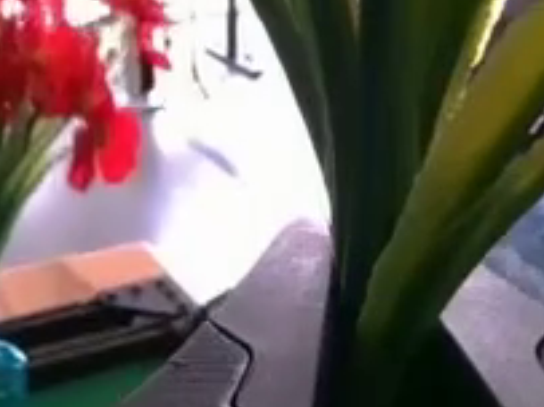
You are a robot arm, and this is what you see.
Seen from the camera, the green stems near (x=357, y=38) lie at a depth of 86 mm.
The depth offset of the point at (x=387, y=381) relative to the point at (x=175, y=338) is -550 mm.
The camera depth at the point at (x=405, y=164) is 90 mm.
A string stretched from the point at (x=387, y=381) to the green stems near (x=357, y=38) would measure 34 mm.
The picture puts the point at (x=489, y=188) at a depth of 81 mm.
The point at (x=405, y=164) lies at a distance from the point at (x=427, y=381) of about 22 mm.
